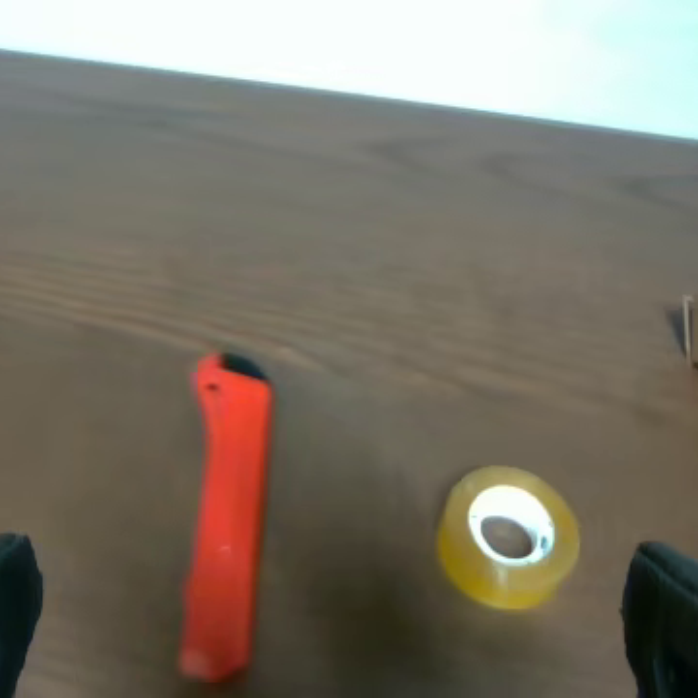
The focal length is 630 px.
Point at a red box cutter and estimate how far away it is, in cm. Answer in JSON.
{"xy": [229, 379], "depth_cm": 30.2}
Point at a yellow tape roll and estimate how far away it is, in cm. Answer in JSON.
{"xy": [505, 497], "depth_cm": 26.8}
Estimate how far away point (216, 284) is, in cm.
37.6
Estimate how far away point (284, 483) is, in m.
0.282
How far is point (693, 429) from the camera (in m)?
0.319
